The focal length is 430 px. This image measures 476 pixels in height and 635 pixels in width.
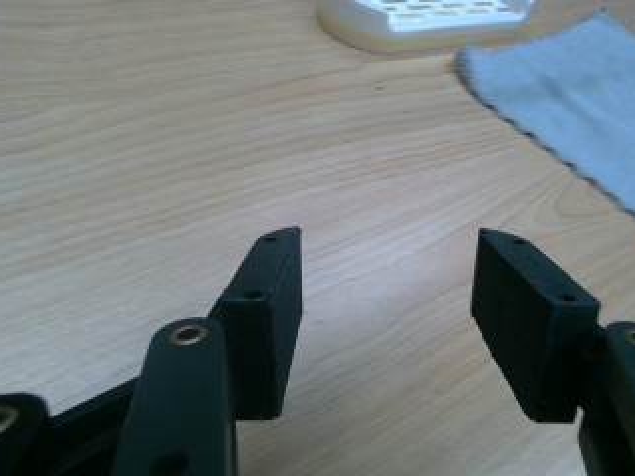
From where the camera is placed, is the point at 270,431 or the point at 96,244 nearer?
the point at 270,431

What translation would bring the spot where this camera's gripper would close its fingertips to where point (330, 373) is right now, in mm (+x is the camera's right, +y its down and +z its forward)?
(-13, 35, 22)

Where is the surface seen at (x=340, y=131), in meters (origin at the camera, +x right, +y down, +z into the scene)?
(0.011, -0.050, 0.204)

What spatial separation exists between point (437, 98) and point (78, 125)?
17.7 cm

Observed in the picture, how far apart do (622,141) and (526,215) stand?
11.2 cm

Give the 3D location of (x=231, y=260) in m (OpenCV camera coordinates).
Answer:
(-0.030, 0.008, 0.152)

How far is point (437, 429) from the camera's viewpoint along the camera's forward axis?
5.08 inches

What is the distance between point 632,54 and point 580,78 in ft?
0.316

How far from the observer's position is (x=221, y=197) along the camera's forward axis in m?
0.168

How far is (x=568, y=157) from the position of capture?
0.225 meters

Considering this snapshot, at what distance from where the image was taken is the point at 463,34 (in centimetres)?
27.8

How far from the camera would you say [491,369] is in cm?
14.3

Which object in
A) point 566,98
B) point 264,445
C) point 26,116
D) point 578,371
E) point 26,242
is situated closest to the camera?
point 578,371

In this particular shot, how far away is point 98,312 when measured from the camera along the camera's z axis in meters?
0.134

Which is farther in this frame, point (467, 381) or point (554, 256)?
point (554, 256)

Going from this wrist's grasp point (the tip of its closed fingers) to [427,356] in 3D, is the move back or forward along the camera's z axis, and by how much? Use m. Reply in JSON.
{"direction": "forward", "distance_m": 0.030}

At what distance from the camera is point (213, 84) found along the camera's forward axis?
209mm

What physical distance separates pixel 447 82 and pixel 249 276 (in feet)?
0.712

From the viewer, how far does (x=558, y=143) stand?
0.762 feet

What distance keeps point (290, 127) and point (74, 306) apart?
0.115 m

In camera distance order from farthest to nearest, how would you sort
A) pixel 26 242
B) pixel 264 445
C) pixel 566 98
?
pixel 566 98, pixel 26 242, pixel 264 445

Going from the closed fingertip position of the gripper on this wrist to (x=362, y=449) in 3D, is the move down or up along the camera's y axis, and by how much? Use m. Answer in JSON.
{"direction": "down", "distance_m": 0.053}

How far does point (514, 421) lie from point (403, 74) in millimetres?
193

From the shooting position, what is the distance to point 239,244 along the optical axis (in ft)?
0.514

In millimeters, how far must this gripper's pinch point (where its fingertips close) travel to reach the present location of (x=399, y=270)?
51

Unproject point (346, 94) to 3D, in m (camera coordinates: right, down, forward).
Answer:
(0.015, -0.075, 0.224)
